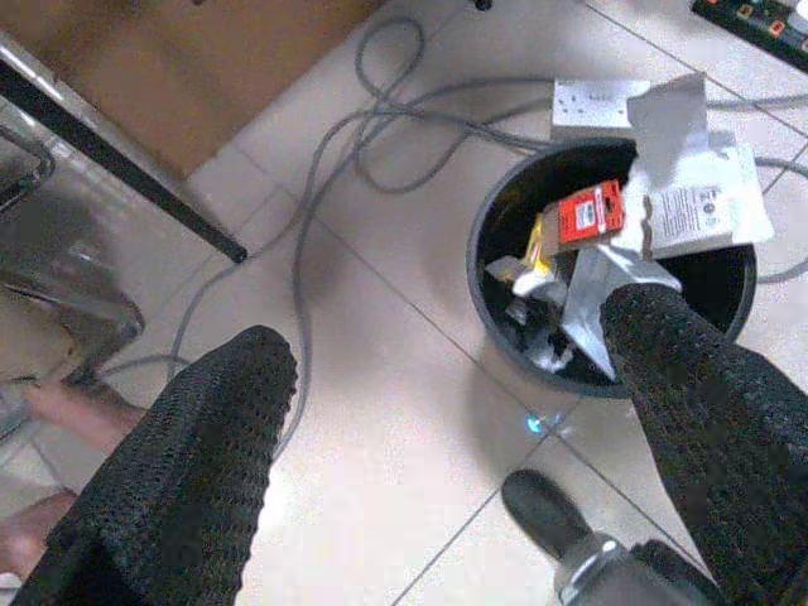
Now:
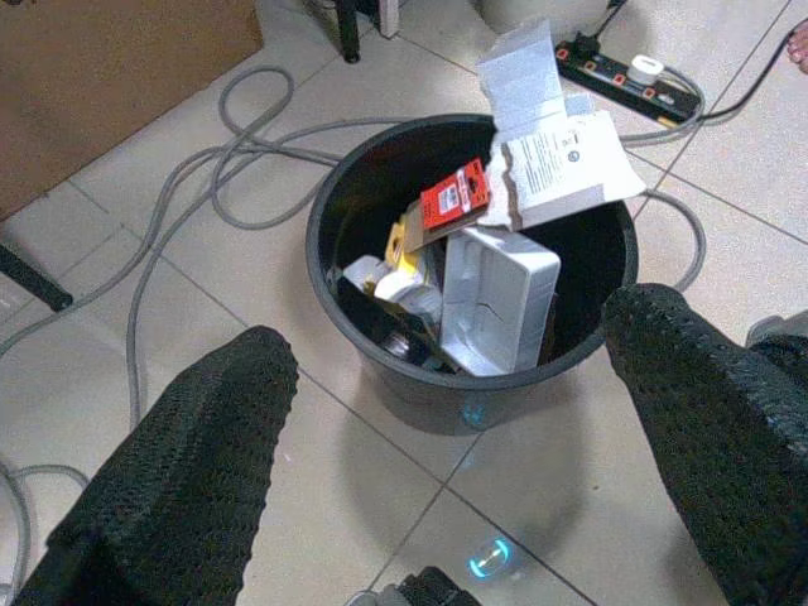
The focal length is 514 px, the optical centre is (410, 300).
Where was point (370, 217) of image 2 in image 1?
[511, 221]
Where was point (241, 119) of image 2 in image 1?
[377, 77]
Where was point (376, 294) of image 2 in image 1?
[513, 290]
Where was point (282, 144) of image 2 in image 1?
[416, 106]
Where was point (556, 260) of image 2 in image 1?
[676, 284]
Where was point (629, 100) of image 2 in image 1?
[784, 53]
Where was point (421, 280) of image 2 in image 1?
[551, 278]
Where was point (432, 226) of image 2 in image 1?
[568, 240]
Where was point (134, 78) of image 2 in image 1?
[284, 46]
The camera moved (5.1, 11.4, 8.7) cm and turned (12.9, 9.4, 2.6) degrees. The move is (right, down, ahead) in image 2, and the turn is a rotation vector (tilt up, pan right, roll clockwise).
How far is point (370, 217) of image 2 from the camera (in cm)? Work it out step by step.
Same point in image 1: (511, 221)
Lens distortion: small
Without the rotation = (511, 221) rotated by (-12.9, -9.4, -2.6) degrees = (424, 336)
Shift in y = 336 − 217 = 119 px
Pixels from centre = 336 − 300 = 36 px
Depth = (focal length × move down − pixels from centre × move ahead) ÷ shift = (514 × 11.4 − 36 × 8.7) ÷ 119 = (5859.6 − 313.2) ÷ 119 = 5546.4 ÷ 119 = 46.6 cm
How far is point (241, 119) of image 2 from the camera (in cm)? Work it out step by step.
Same point in image 1: (377, 77)
Lens distortion: small
Without the rotation = (377, 77) rotated by (-12.9, -9.4, -2.6) degrees = (288, 204)
Shift in y = 204 − 119 = 85 px
Pixels from centre = 204 − 300 = -96 px
Depth = (focal length × move down − pixels from centre × move ahead) ÷ shift = (514 × 11.4 − (-96) × 8.7) ÷ 85 = (5859.6 − (-835.2)) ÷ 85 = 6694.8 ÷ 85 = 78.8 cm
